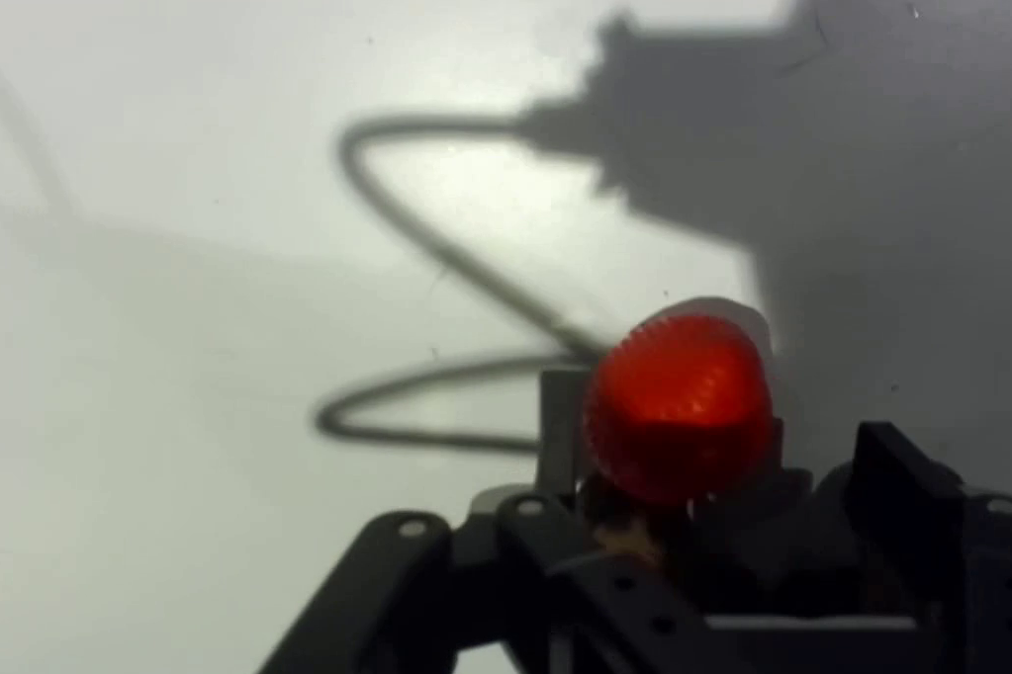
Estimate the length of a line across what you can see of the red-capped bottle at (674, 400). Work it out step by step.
True size ≈ 4.3 cm
Edge pixels: (657, 321), (696, 499)
Size in pixels = √((696 − 657)² + (499 − 321)²) = 182 px
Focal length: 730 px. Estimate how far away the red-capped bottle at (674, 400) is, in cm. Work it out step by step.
Distance from the camera = focal length × true size / size in pixels = 730 × 4.3 / 182 = 17.2 cm
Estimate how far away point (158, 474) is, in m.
0.219
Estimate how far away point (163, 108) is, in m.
0.188
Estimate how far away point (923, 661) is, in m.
0.090
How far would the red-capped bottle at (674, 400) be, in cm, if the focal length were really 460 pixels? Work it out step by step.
Distance from the camera = focal length × true size / size in pixels = 460 × 4.3 / 182 = 10.9 cm
